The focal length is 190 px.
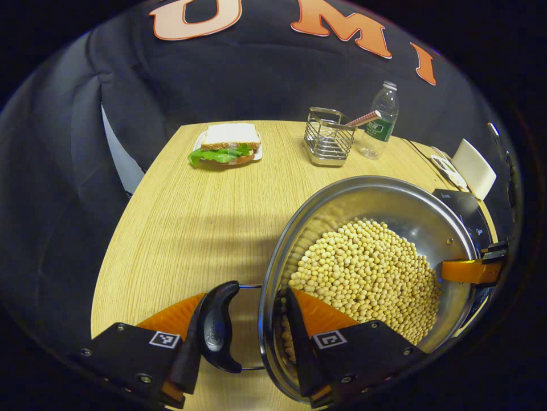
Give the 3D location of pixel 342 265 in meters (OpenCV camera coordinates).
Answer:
(0.072, 0.067, 0.167)

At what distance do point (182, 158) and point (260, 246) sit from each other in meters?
0.239

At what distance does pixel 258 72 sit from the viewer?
32.8 centimetres

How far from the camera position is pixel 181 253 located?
171mm

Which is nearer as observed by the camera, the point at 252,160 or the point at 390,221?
the point at 390,221

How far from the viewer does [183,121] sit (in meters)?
0.418

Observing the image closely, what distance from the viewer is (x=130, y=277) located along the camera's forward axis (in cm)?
13.9

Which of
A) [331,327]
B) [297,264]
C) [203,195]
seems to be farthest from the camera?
[203,195]

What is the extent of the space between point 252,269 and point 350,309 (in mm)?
110

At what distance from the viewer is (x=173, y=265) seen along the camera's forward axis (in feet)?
0.525

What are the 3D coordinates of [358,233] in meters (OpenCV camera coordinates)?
(0.099, 0.035, 0.192)

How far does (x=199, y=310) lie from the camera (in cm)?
9.1

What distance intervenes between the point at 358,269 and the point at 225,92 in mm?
487

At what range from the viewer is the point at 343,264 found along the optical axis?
16.8 centimetres

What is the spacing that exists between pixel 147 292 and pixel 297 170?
27.2cm

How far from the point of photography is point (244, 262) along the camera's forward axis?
0.171 meters

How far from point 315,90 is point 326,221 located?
1.360 ft

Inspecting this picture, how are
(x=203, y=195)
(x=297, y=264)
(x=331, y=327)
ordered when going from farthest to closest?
(x=203, y=195) > (x=297, y=264) > (x=331, y=327)

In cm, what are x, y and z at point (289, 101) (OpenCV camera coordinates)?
(5.5, -30.8, 40.9)

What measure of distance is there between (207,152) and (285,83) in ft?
1.013

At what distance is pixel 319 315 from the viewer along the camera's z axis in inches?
3.62

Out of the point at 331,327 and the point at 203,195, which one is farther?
the point at 203,195

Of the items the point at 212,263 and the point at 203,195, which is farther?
the point at 203,195
